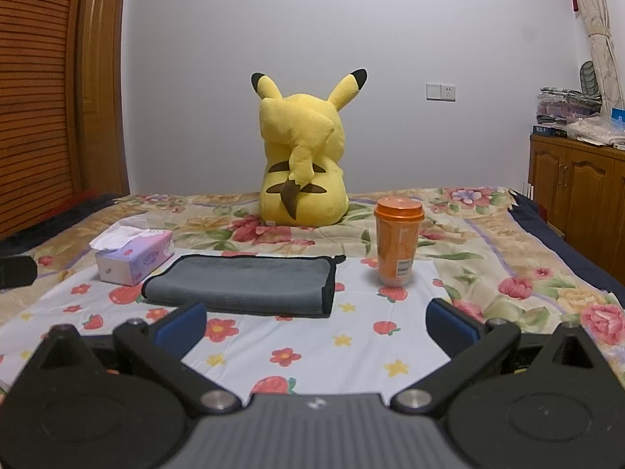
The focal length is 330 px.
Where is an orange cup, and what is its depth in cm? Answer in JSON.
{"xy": [400, 217], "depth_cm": 49.0}
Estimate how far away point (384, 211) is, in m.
0.507
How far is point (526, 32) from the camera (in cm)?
145.3
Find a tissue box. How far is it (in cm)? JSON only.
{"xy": [125, 266], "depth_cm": 50.6}
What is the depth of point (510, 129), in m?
1.662
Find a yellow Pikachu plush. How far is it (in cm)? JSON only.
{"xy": [302, 132], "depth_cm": 78.8}
